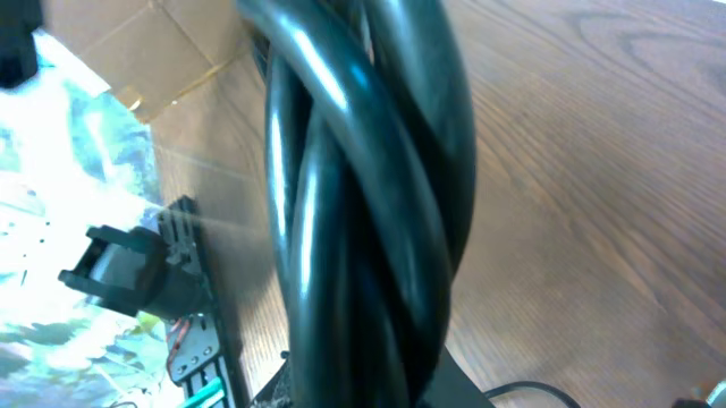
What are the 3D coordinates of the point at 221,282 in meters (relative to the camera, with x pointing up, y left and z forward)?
(-0.113, 0.194, 0.515)

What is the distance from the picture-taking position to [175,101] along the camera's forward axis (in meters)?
0.879

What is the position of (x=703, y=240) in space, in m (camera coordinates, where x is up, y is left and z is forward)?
(-0.034, -0.306, 0.325)

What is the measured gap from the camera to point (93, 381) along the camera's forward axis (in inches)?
57.29

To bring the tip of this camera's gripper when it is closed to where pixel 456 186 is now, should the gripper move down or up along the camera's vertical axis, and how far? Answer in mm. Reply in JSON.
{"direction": "up", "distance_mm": 38}

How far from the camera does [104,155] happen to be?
0.899 meters

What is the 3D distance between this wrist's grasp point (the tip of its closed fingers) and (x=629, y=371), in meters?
0.315

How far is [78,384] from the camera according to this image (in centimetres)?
143.7

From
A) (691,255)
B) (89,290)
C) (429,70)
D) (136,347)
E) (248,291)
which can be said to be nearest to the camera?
(429,70)

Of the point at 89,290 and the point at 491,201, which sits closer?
the point at 89,290

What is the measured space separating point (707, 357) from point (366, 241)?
1.204ft

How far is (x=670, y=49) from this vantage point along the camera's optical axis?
1.444ft

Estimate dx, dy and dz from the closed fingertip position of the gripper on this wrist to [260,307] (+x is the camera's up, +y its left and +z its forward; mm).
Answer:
(-99, 126, 373)

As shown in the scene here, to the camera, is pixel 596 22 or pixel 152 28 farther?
pixel 152 28

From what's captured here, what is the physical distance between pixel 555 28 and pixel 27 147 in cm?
107.3

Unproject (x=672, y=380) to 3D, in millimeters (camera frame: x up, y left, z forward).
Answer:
(-139, -243, 284)

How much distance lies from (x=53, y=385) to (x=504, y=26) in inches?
73.78

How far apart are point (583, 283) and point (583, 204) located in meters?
0.087

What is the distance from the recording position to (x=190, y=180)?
26.64 inches

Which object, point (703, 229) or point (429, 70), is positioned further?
point (703, 229)

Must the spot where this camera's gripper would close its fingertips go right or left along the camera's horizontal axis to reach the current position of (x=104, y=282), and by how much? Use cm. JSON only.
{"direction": "left", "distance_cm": 25.1}

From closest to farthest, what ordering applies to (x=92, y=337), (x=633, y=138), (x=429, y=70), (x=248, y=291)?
(x=429, y=70) → (x=633, y=138) → (x=248, y=291) → (x=92, y=337)

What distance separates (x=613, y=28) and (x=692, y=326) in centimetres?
39.3

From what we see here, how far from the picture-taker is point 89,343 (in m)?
1.319

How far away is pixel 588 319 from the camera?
0.326m

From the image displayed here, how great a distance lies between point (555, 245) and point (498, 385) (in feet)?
0.486

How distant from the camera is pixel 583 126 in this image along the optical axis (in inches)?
16.91
